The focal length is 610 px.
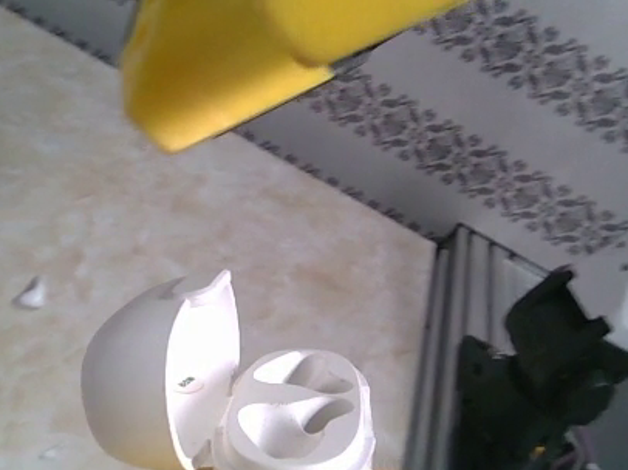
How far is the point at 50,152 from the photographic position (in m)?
0.534

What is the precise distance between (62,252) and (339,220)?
29.9 centimetres

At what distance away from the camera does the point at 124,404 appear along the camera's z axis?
0.087 metres

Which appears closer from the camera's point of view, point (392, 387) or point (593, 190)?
point (392, 387)

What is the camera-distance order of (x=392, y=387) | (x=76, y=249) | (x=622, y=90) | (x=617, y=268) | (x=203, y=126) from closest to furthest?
(x=203, y=126)
(x=617, y=268)
(x=76, y=249)
(x=392, y=387)
(x=622, y=90)

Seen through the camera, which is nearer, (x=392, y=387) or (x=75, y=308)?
(x=75, y=308)

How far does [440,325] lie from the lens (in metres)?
0.602

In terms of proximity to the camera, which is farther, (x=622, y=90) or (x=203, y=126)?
(x=622, y=90)

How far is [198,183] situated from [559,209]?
0.423 m

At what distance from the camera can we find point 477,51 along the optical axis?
0.668 m

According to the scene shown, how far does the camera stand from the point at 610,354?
0.404 meters

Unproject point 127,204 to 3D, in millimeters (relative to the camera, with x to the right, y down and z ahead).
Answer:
(-162, -26, 526)

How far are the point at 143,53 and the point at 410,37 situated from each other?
573 mm

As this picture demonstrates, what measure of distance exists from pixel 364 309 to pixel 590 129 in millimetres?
334

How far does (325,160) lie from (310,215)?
5.99 inches

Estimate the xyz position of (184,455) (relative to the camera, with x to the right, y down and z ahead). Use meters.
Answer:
(-0.020, 0.034, 0.091)

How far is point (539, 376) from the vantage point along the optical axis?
0.425 metres

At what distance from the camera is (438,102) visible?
70.5cm

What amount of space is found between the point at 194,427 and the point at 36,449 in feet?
0.959

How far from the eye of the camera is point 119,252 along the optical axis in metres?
0.479

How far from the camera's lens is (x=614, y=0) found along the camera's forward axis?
2.023 feet

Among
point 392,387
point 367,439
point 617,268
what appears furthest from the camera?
point 392,387

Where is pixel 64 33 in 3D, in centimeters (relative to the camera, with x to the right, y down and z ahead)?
(-31.2, -25.1, 76.7)
